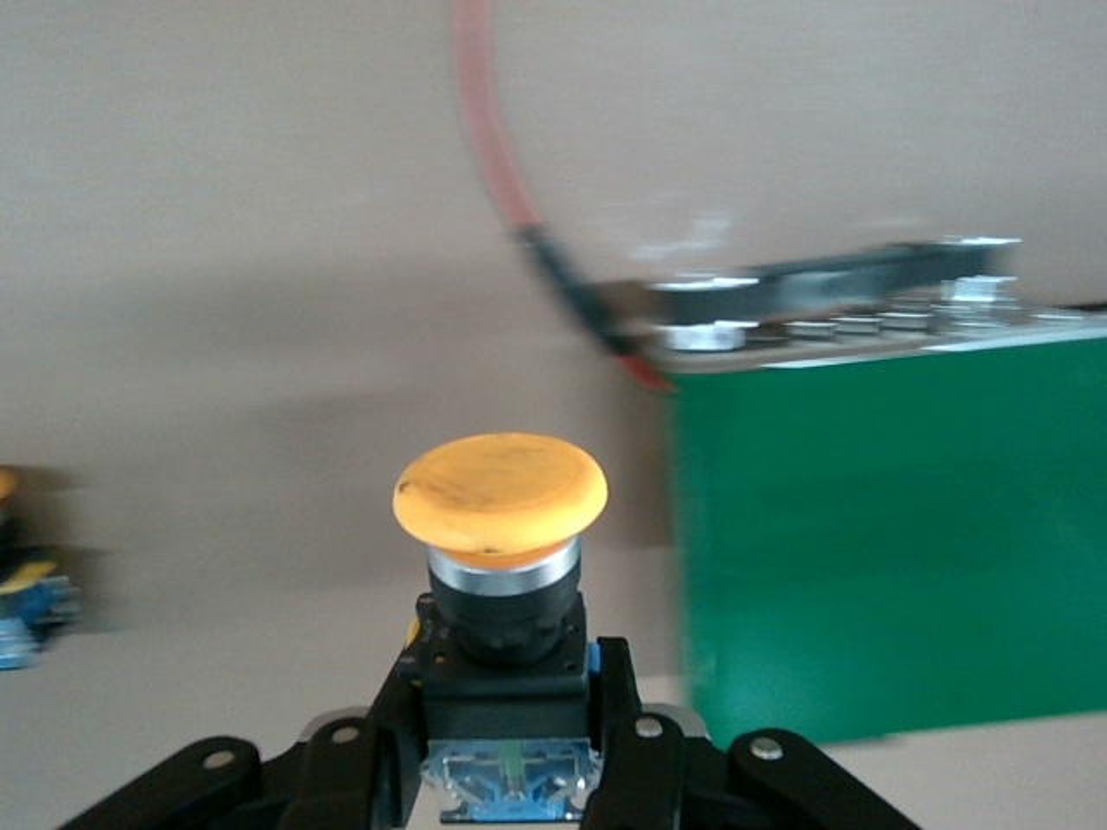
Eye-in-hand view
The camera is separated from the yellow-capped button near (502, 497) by 11.6 cm.
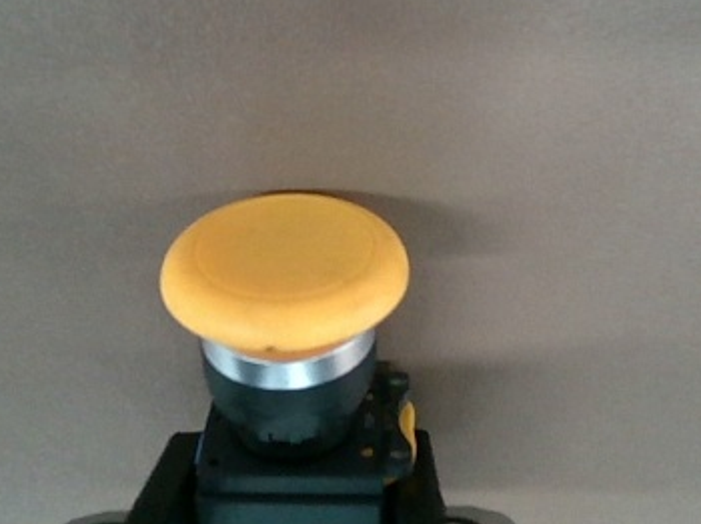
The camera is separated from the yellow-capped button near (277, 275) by 11.9 cm.
